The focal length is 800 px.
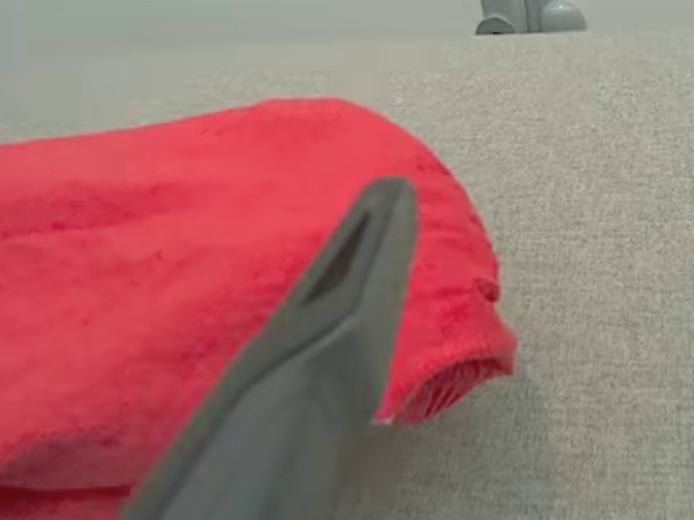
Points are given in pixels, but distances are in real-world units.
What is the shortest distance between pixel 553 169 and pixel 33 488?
0.609 ft

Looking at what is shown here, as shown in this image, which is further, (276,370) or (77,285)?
(77,285)

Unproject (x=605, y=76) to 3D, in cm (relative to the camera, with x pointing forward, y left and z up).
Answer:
(33.9, -11.4, 8.1)

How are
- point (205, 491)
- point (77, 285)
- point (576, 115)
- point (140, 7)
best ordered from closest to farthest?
point (205, 491), point (77, 285), point (576, 115), point (140, 7)

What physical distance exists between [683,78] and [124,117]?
0.855 ft

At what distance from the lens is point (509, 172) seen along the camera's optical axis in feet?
0.968

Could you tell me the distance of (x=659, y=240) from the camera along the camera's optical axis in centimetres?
24.8

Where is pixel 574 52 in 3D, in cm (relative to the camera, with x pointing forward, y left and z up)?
(36.6, -10.8, 9.9)

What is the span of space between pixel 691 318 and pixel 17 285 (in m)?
0.175

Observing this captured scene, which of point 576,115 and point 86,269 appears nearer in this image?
point 86,269

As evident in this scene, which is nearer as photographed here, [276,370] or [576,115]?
[276,370]

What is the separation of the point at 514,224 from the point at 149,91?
230 mm

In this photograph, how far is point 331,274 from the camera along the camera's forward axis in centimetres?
9.5

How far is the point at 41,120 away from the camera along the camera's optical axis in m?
0.424

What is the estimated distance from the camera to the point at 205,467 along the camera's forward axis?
0.241 ft

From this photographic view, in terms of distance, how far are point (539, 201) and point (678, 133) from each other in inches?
2.61

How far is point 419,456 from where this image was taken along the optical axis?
0.217 meters

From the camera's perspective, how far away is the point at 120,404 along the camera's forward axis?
180 mm

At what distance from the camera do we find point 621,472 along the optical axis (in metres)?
0.197

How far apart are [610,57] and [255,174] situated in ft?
0.716

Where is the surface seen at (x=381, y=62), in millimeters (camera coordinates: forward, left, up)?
(397, -17, 98)

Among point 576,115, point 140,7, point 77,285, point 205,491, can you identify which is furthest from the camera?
point 140,7

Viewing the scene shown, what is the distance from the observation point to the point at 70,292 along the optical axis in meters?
0.205
